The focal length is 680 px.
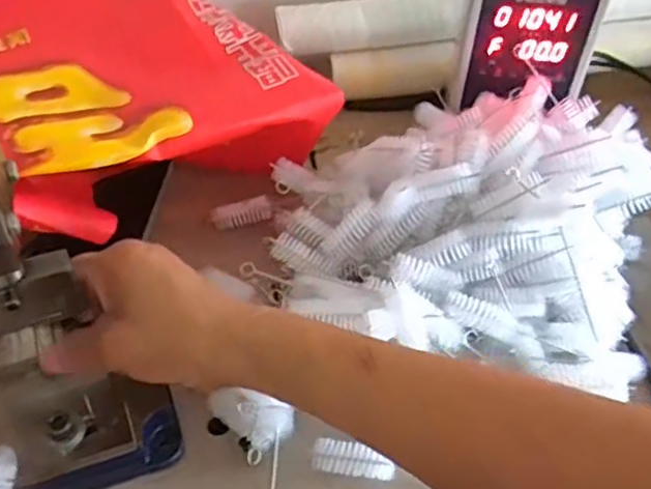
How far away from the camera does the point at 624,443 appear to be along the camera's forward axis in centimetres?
26.8

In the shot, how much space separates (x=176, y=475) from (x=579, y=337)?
0.927ft

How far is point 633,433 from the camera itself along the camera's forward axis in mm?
269

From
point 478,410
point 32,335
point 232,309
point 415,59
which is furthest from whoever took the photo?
point 415,59

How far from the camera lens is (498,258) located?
468mm

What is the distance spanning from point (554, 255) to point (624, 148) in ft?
0.451

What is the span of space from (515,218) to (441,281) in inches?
2.58

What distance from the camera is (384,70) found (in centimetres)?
69.9

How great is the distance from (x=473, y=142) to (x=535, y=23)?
0.146 meters

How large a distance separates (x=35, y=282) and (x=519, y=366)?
30.6 cm

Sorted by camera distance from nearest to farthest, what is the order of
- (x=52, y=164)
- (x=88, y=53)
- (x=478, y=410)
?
(x=478, y=410) < (x=52, y=164) < (x=88, y=53)

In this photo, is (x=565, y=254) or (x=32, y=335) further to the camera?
(x=565, y=254)

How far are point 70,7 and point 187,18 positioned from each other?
115 millimetres

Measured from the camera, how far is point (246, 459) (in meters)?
0.427

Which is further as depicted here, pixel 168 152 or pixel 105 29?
pixel 105 29

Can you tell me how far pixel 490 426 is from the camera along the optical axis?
0.935ft

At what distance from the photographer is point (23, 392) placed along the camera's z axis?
0.421 metres

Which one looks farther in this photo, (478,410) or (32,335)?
(32,335)

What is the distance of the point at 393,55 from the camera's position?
0.693 m

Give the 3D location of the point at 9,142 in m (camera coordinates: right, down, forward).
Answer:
(-0.218, -0.071, 0.464)

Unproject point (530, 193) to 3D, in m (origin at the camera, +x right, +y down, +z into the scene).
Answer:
(0.136, -0.034, 0.463)

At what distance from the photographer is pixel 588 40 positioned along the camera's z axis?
22.71 inches

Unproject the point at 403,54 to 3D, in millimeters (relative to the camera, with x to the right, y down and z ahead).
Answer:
(78, -190, 691)
